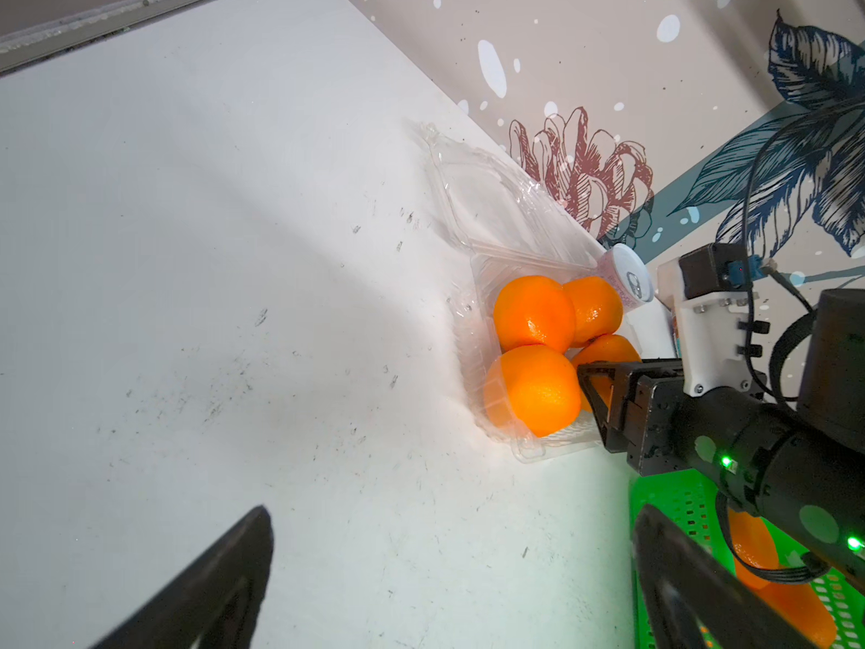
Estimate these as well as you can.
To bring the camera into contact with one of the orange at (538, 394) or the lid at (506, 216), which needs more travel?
The lid.

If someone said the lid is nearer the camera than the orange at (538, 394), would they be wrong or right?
Wrong.

